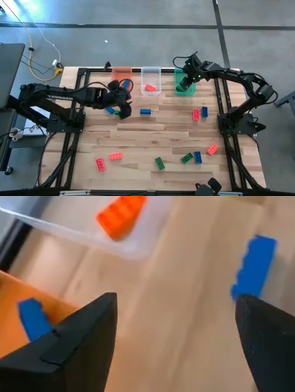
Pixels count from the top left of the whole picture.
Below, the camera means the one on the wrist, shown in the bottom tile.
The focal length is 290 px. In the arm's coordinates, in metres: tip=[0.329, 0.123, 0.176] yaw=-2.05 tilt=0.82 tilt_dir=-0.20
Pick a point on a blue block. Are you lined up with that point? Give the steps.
Blue block: at (32, 317)
Going straight down, the gripper lands at: (224, 357)
Gap right in the picture ~ -0.191 m
Gap up in the picture ~ 0.043 m
Picture right, in the arm's axes = (cos(yaw), sin(yaw)) = (cos(-2.05), sin(-2.05)) = (-0.461, -0.887)
Picture up, in the arm's axes = (-sin(yaw), cos(yaw)) = (0.887, -0.461)
Move = gap right * picture right + gap up * picture up = -0.191 * (-0.461, -0.887) + 0.043 * (0.887, -0.461) = (0.126, 0.150) m
Target = tip + move = (0.329, 0.123) + (0.126, 0.150) = (0.455, 0.273) m
Distance to move = sqrt(0.126**2 + 0.150**2) = 0.196 m
Lined up (within 0.02 m)? 0.196 >= 0.02, so no
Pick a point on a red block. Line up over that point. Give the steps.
Red block: at (121, 213)
Going straight down, the gripper lands at: (224, 357)
Gap right in the picture ~ -0.096 m
Gap up in the picture ~ 0.157 m
Picture right, in the arm's axes = (cos(yaw), sin(yaw)) = (cos(-2.05), sin(-2.05)) = (-0.461, -0.887)
Picture up, in the arm's axes = (-sin(yaw), cos(yaw)) = (0.887, -0.461)
Move = gap right * picture right + gap up * picture up = -0.096 * (-0.461, -0.887) + 0.157 * (0.887, -0.461) = (0.184, 0.013) m
Target = tip + move = (0.329, 0.123) + (0.184, 0.013) = (0.513, 0.136) m
Distance to move = sqrt(0.184**2 + 0.013**2) = 0.184 m
Already lined up (within 0.02 m)? 0.184 >= 0.02, so no
